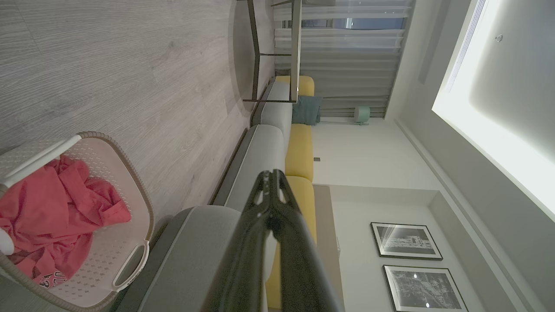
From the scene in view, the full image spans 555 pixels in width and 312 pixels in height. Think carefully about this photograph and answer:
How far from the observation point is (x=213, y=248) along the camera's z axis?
633 mm

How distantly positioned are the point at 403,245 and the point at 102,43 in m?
2.923

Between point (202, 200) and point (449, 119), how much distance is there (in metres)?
3.275

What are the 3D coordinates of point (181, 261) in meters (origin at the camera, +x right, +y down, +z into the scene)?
(-0.267, 0.323, 0.593)

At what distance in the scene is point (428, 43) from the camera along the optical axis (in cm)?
341.3

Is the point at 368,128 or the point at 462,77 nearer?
the point at 462,77

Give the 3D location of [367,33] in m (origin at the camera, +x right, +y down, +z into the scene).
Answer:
(1.552, -1.959, 3.540)

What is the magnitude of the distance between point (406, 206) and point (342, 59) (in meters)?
2.633

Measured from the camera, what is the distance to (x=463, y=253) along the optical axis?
2123 mm

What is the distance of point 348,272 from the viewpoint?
2.098m

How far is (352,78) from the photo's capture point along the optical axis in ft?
12.827

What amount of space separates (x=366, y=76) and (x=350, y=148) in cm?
148.6

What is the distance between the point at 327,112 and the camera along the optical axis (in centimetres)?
426.3

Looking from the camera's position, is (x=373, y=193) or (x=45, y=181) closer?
(x=45, y=181)

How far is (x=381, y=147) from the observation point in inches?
134.53

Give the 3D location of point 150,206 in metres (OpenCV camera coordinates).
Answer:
(-0.296, 0.137, 0.495)

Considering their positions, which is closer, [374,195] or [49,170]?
[49,170]

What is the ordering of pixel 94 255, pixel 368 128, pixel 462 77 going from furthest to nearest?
1. pixel 368 128
2. pixel 462 77
3. pixel 94 255

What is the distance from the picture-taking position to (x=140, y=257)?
0.450 m

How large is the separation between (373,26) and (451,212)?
3034 millimetres

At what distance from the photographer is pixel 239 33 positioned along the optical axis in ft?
5.316

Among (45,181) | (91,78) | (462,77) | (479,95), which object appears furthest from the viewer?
(462,77)

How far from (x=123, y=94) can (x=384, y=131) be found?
4.097 meters
